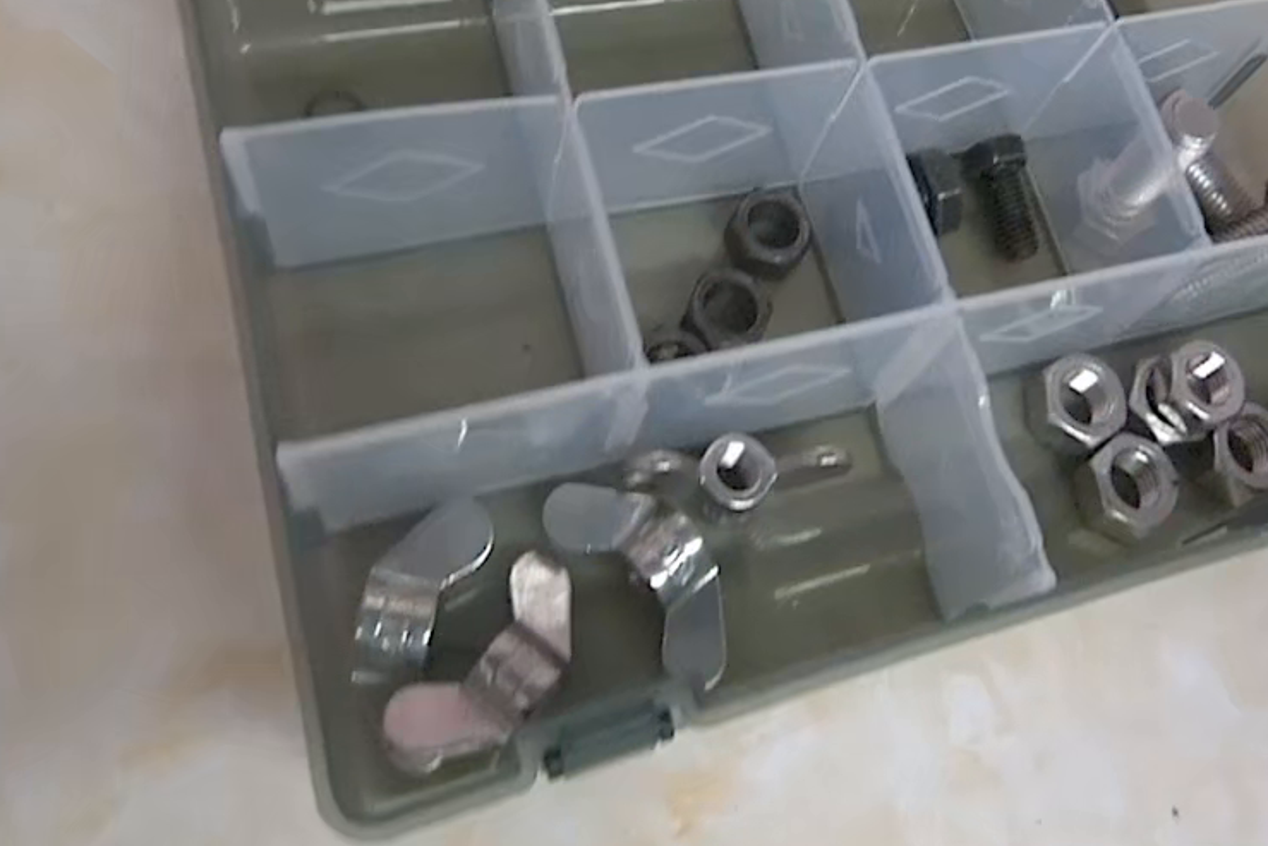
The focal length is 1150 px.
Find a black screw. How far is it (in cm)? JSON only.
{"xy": [999, 158], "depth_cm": 32.4}
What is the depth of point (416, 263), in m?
0.291
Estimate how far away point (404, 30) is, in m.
0.309
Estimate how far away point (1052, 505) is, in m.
0.311
